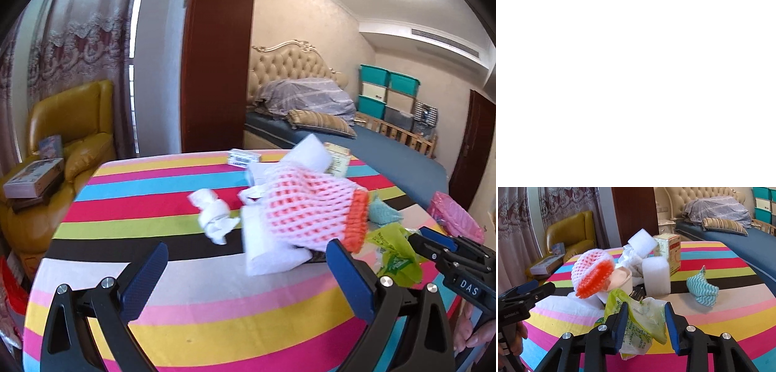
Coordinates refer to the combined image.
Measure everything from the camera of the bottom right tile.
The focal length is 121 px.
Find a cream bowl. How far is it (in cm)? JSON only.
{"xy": [622, 280], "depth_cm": 20.1}
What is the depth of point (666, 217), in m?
1.850
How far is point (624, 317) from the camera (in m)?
0.099
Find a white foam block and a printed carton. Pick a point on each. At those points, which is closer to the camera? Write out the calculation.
White foam block: pixel (656, 277), depth ≈ 22.8 cm
Printed carton: pixel (669, 253), depth ≈ 27.3 cm
Comparison: 22.8 < 27.3
Closer: white foam block
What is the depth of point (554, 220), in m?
1.415
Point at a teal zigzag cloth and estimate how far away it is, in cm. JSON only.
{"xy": [702, 287], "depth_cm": 20.7}
